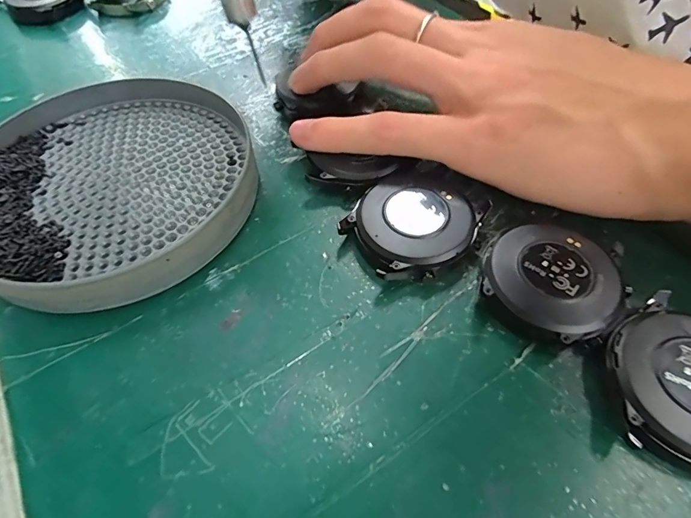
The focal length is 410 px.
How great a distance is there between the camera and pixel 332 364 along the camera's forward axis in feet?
0.432

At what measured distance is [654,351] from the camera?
12.0 cm

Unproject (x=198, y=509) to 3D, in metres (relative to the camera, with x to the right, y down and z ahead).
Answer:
(-0.039, 0.067, 0.110)

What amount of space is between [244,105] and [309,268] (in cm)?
10.9

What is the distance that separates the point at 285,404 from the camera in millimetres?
125

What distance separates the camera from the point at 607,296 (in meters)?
0.132

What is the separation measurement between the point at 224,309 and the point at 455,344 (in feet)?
0.261

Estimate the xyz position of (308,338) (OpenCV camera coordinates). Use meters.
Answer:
(-0.012, 0.026, 0.137)

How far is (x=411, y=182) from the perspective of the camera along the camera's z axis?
164 millimetres

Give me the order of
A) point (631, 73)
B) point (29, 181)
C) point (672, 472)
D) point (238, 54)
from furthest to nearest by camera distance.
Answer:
1. point (238, 54)
2. point (29, 181)
3. point (631, 73)
4. point (672, 472)

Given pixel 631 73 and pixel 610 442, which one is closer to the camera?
pixel 610 442

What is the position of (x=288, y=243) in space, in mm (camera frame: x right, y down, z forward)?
(-22, -6, 161)

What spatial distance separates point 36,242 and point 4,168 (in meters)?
0.047

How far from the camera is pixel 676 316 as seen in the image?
0.128 m

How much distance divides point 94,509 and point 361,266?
0.106m

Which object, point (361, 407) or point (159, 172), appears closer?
point (361, 407)

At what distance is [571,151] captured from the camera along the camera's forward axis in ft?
0.458

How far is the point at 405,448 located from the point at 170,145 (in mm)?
155

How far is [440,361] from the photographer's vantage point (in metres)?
0.131

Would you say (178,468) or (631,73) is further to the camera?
(631,73)

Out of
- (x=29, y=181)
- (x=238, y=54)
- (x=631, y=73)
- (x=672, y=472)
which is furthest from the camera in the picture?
(x=238, y=54)

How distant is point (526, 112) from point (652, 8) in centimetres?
15.3

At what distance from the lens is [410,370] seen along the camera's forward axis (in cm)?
13.0
